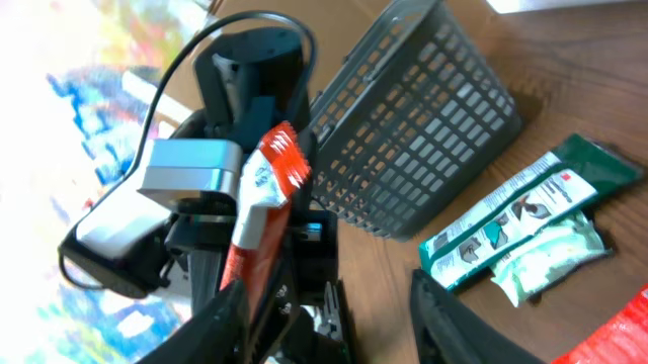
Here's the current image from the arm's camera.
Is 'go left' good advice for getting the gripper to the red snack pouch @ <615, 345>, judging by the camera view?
no
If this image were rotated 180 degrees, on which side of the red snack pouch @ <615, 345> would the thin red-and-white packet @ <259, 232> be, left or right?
right
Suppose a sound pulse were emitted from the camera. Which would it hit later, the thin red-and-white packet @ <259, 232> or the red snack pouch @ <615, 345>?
the red snack pouch
